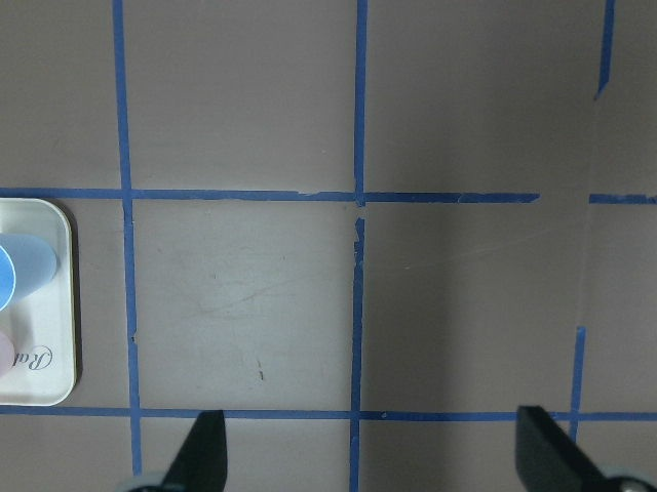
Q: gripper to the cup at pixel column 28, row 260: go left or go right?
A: left
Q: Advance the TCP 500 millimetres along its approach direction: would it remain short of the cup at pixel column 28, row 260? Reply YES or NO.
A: NO
